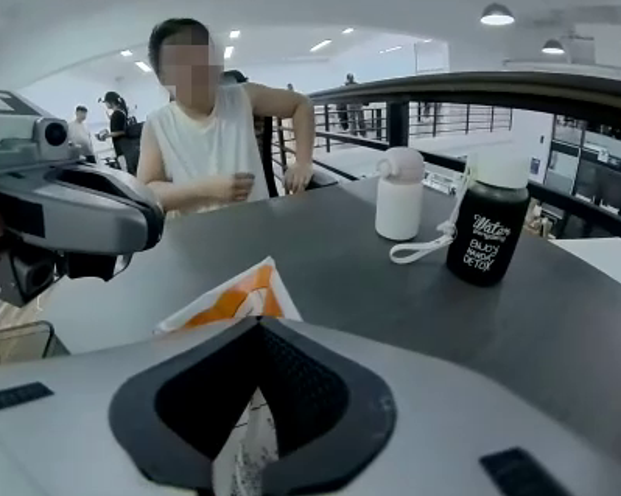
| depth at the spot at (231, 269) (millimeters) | 324 |
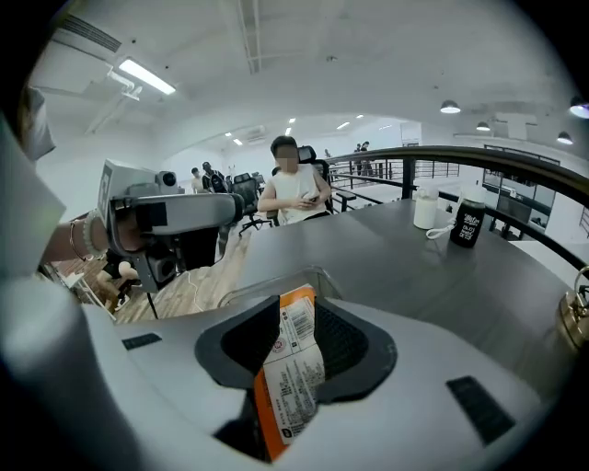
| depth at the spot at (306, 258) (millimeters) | 342 |
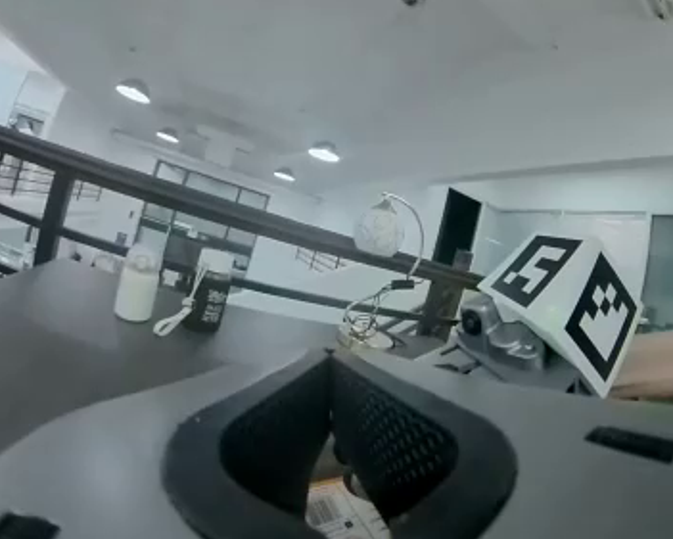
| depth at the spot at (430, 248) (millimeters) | 4469 |
